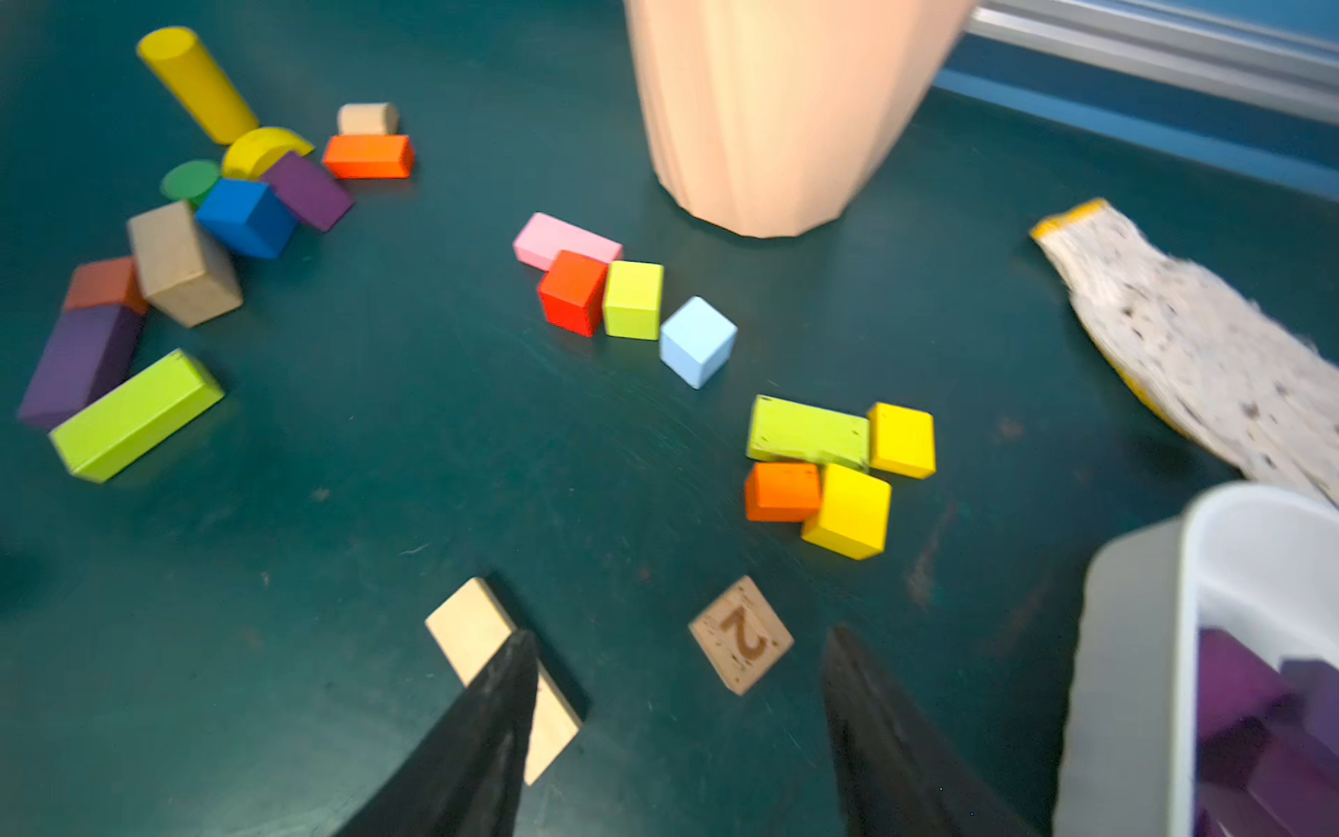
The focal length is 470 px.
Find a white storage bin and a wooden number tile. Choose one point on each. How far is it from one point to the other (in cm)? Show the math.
White storage bin: pixel (1129, 652), depth ≈ 18.6 cm
Wooden number tile: pixel (741, 632), depth ≈ 19.4 cm
Gap in the image plane ≈ 15.2 cm
Depth gap = 19.4 − 18.6 = 0.8 cm
Total distance = √(gap in the image plane² + depth gap²) = √(15.2² + 0.8²) = 15.2 cm
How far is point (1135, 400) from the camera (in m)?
0.287
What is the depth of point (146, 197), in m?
0.315
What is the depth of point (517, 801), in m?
0.089
